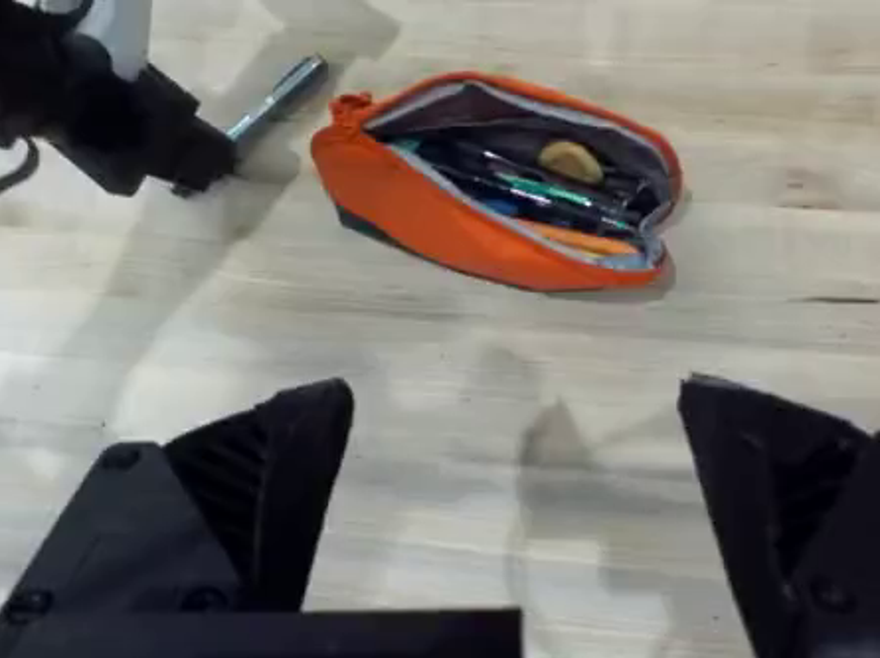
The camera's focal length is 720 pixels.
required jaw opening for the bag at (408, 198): 114 millimetres
